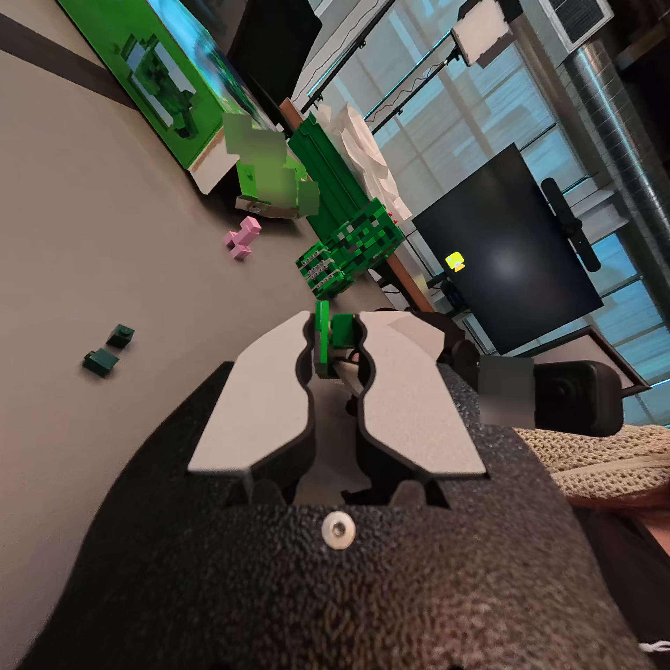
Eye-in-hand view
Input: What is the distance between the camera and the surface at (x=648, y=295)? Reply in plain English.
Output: The distance from the camera to the surface at (x=648, y=295) is 360.0 cm.
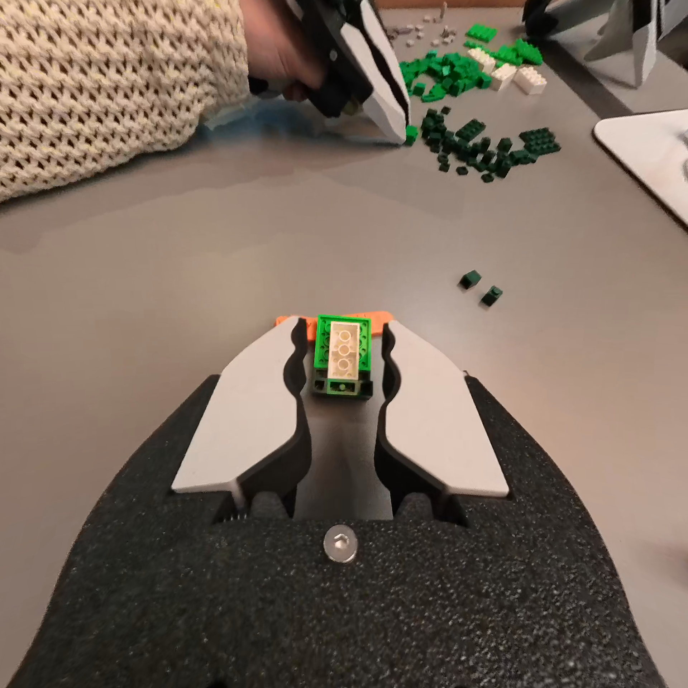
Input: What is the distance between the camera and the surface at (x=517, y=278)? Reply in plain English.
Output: The distance from the camera to the surface at (x=517, y=278) is 21.0 cm.
